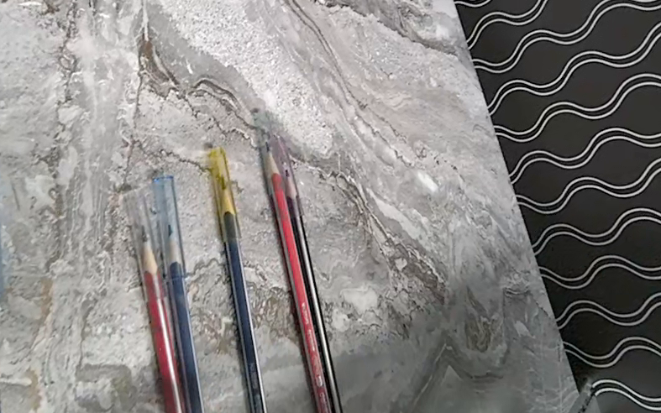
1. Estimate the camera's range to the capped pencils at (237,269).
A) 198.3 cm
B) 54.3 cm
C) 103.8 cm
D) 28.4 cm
D) 28.4 cm
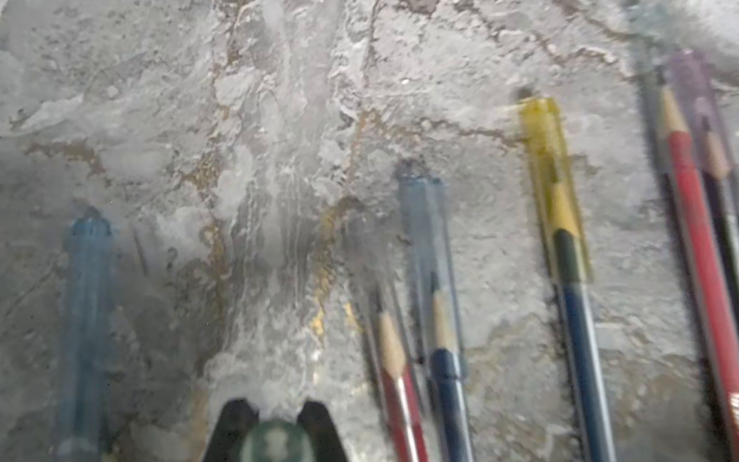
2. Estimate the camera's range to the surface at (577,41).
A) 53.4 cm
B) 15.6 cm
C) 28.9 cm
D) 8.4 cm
B) 15.6 cm
